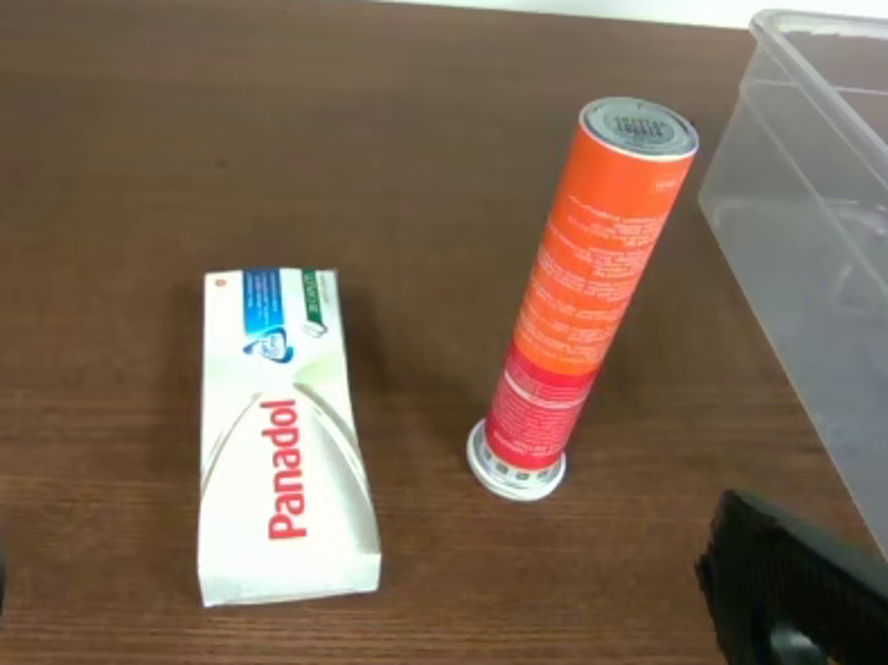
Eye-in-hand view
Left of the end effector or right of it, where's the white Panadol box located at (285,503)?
left
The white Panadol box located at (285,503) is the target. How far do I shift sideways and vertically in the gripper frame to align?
left 2.1 cm; down 7.9 cm
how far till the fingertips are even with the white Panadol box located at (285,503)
around 9.0 cm
